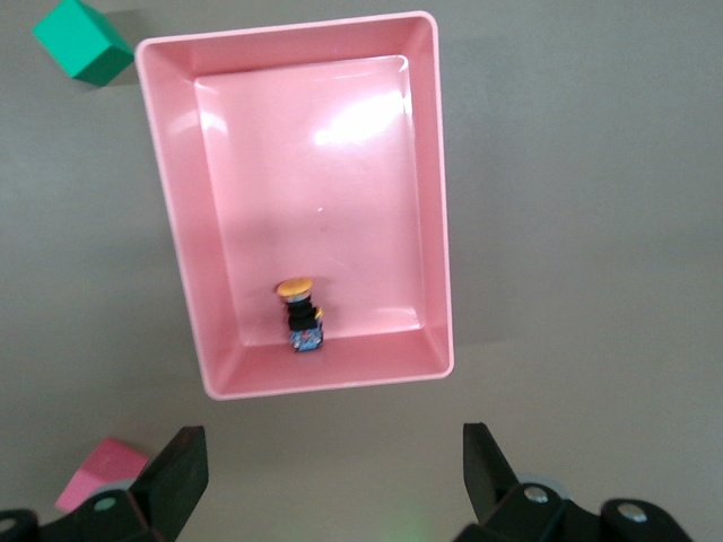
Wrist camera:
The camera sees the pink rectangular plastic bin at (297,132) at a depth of 45.6 cm.
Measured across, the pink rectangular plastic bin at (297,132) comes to 24.2 cm.
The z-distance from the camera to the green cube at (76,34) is 38.5 cm.
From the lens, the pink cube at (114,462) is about 52.5 cm away.
